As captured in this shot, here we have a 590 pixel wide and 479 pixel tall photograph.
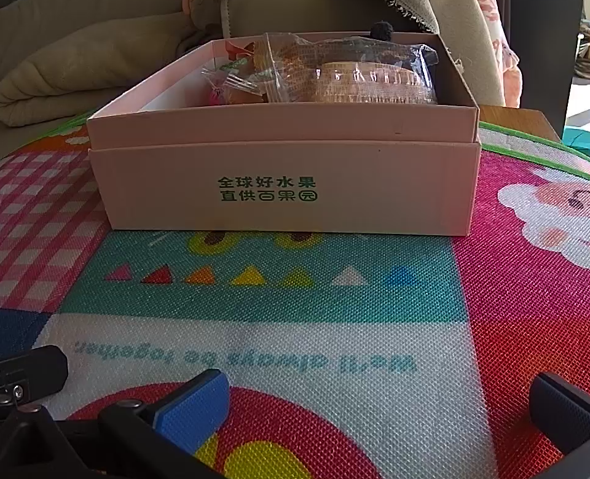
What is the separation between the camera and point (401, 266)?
0.202 m

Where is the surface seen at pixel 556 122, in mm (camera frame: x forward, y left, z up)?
(949, -616, 295)

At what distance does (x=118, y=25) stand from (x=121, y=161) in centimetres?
69.6

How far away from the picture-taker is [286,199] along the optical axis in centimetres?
22.1

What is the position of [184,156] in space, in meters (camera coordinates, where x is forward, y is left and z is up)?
(0.216, 0.055, 0.040)

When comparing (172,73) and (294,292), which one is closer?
(294,292)

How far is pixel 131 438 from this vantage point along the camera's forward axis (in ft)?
0.248

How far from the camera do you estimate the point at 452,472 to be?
0.118 m

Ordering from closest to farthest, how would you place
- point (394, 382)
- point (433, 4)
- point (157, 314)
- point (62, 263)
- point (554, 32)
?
1. point (394, 382)
2. point (157, 314)
3. point (62, 263)
4. point (433, 4)
5. point (554, 32)

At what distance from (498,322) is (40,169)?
0.370 metres

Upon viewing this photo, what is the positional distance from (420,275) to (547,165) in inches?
6.01

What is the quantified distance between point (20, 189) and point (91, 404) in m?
0.249

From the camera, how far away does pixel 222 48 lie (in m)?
0.364

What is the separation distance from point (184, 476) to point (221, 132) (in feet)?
0.551

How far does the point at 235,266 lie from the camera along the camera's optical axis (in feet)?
0.707

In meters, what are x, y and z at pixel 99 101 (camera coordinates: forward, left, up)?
(0.685, 0.328, 0.226)

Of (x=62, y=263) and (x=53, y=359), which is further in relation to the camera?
(x=62, y=263)

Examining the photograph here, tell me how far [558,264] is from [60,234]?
0.925 feet

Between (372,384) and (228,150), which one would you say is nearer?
(372,384)

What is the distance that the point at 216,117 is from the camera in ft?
0.670

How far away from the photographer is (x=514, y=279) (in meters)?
0.186

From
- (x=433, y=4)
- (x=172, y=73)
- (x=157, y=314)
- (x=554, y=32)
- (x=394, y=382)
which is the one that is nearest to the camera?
(x=394, y=382)

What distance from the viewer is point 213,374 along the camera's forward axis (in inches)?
4.74
